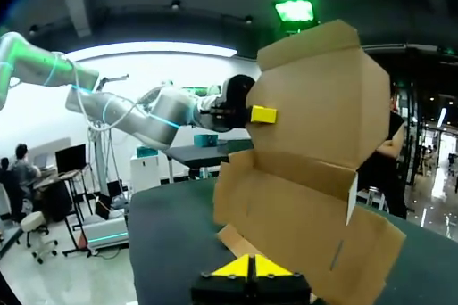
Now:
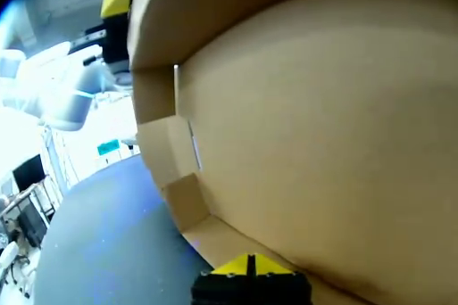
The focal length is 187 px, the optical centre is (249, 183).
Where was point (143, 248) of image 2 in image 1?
[213, 253]
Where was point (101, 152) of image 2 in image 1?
[139, 155]
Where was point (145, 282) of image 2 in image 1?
[217, 266]
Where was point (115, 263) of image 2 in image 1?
[199, 257]
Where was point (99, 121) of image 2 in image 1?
hidden
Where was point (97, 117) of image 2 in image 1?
hidden
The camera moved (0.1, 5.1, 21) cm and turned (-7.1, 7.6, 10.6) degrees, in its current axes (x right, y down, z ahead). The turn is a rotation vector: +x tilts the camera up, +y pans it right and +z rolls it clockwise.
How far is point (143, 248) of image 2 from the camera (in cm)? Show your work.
Match in image 1: (213, 253)
Lens distortion: too large to triangulate
Depth ≈ 14.0 cm
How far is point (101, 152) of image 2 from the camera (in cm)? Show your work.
Match in image 1: (139, 155)
Lens distortion: too large to triangulate
Depth ≈ 192.5 cm
